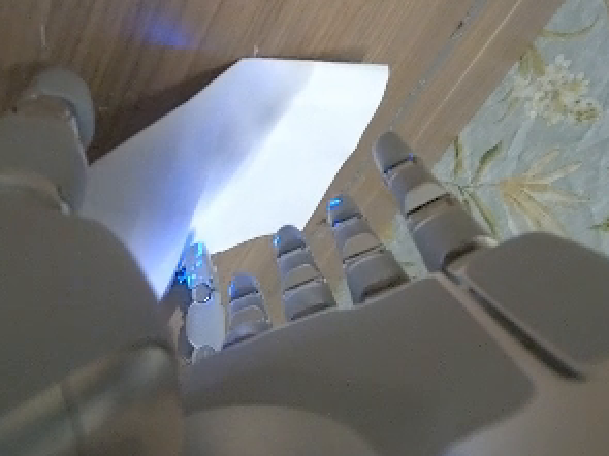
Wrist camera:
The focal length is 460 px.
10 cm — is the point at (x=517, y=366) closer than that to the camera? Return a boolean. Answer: True
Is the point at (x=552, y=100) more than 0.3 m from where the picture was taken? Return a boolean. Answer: True
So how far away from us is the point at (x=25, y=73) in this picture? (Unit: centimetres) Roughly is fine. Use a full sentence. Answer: The camera sees the point at (x=25, y=73) at a depth of 13 cm.
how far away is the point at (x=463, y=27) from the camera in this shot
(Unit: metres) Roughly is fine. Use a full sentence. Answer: The point at (x=463, y=27) lies at roughly 0.36 m from the camera.
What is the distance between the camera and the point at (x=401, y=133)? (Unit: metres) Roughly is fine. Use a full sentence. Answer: The point at (x=401, y=133) has a depth from the camera of 0.44 m.
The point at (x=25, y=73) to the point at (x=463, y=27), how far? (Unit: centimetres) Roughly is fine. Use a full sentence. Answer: The 3D distance between the point at (x=25, y=73) and the point at (x=463, y=27) comes to 33 cm.
